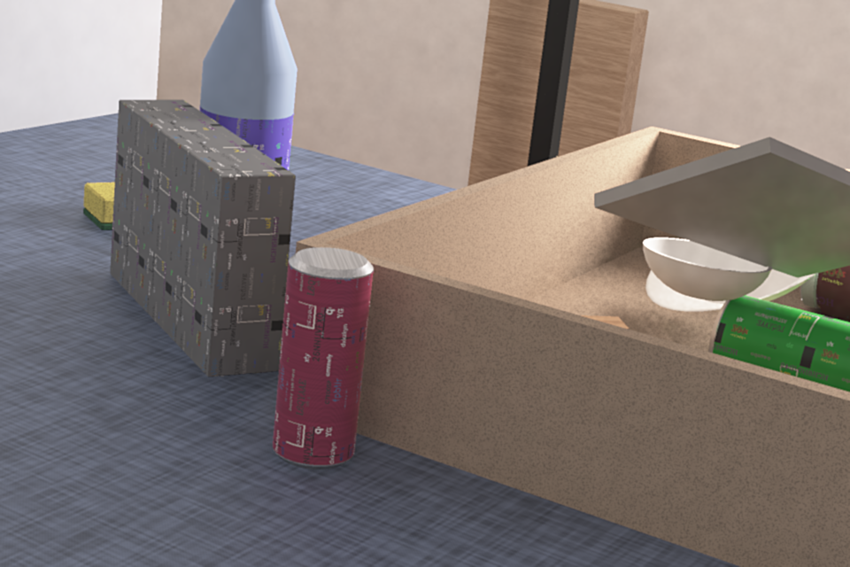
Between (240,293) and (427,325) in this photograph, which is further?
(240,293)

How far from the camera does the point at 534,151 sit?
385.3 centimetres

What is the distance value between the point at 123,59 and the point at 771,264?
3.108 feet

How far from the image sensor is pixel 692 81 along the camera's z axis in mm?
4220

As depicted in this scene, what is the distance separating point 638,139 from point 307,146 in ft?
9.55

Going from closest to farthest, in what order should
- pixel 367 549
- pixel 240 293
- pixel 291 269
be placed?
pixel 367 549 → pixel 291 269 → pixel 240 293

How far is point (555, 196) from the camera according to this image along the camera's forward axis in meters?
1.40

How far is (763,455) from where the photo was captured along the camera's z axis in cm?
94.2

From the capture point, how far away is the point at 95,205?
147.8 centimetres

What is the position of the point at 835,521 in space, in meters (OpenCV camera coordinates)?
(0.235, 0.136, 0.928)

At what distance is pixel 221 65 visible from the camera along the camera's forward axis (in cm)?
127.9

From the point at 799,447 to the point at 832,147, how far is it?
3440 mm

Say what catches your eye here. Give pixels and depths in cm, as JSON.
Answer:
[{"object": "bowl", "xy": [700, 275], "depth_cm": 120.0}, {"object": "can", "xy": [321, 357], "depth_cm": 100.2}]

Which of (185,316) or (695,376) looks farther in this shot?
(185,316)

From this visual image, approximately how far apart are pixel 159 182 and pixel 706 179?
1.379 feet

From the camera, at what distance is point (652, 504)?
0.99 metres

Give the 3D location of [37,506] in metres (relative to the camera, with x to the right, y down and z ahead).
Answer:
(-0.225, 0.129, 0.941)

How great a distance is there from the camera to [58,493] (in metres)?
0.96
